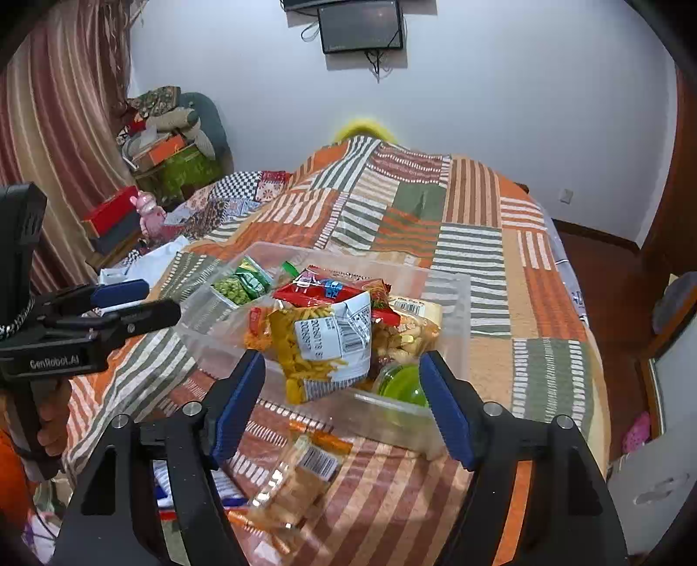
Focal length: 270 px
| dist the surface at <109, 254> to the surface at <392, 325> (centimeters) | 116 |
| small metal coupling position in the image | small metal coupling not found |
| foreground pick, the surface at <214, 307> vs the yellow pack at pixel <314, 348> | yellow pack at pixel <314, 348> |
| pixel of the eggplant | eggplant not visible |
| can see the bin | yes |
